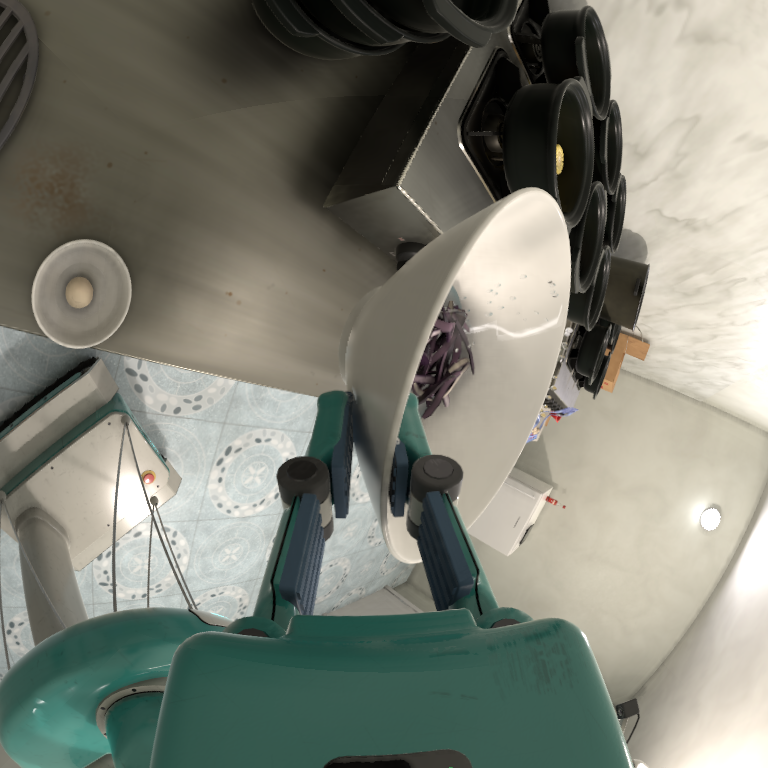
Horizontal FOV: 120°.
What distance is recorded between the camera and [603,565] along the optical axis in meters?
2.484

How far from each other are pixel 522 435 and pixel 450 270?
18.4 centimetres

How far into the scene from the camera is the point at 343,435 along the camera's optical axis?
116mm

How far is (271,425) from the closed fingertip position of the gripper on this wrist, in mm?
1398

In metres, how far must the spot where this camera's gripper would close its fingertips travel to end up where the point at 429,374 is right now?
0.078

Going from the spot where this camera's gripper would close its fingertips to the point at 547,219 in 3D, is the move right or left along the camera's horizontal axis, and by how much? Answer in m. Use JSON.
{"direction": "right", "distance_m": 0.087}

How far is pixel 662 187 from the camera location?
26.25 inches

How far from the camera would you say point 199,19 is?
0.589 ft

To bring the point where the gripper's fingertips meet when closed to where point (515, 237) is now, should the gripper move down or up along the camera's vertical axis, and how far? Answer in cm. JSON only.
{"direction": "up", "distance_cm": 9.6}

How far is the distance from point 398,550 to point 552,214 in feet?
0.550

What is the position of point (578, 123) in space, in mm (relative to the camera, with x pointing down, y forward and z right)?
(-350, 357, 261)

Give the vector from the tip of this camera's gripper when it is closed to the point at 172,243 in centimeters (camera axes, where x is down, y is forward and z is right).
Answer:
(-14.5, 13.7, -18.1)

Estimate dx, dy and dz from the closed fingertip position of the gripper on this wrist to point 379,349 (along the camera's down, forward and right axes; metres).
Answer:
(-0.031, -0.017, 0.005)

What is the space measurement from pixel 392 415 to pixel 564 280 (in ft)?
0.554

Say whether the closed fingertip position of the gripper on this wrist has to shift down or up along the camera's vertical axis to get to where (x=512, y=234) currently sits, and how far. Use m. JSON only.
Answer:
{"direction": "up", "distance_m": 0.096}

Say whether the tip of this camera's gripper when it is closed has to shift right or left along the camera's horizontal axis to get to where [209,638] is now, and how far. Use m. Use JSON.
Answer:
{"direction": "left", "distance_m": 0.022}

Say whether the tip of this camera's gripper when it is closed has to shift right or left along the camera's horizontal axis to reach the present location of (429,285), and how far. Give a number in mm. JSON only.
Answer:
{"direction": "right", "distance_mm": 19}

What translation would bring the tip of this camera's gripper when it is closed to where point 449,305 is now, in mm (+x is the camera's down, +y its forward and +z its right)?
(-65, 70, 44)

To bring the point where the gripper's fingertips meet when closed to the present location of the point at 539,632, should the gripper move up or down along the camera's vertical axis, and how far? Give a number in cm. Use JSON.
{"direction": "down", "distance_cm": 2.0}

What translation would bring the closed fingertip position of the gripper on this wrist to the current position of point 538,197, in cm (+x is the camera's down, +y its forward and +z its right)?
(-9.7, -0.5, 7.0)
